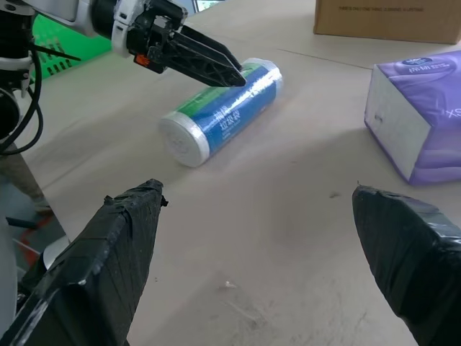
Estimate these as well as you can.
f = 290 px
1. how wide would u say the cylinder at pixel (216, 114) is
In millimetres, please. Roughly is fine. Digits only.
53
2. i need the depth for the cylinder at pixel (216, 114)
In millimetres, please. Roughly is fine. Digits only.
269
